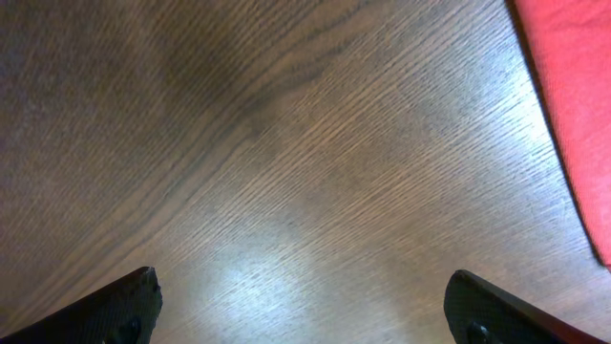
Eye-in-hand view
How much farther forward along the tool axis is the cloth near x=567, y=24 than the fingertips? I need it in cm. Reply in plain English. To be level with the cloth near x=567, y=24, the gripper must still advance 6.7cm.
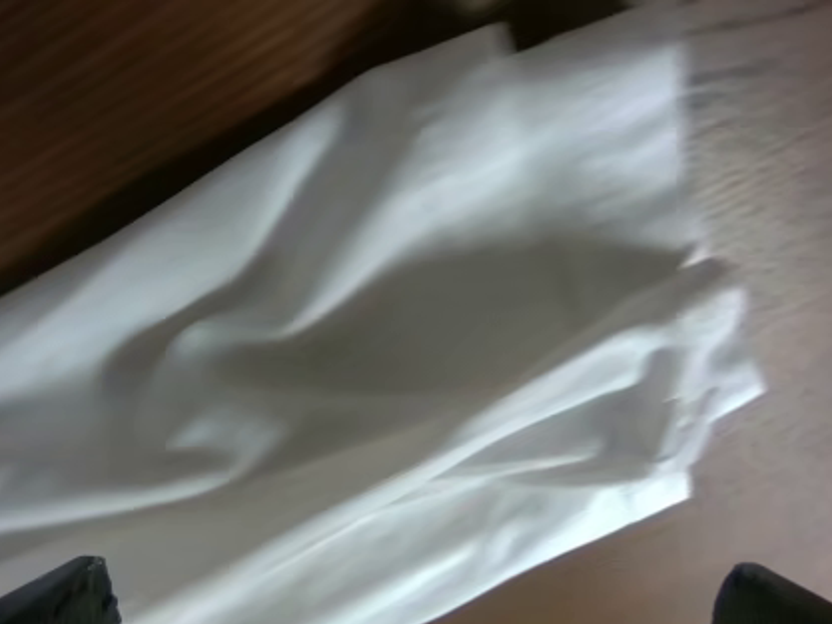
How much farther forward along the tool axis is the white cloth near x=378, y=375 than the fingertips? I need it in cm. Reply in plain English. To be level with the white cloth near x=378, y=375, the gripper must still advance 6.8cm.
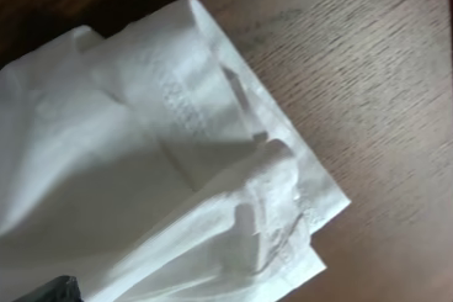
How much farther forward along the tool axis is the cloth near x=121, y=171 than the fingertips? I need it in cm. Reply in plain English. To be level with the cloth near x=121, y=171, the gripper must still advance 4.7cm.
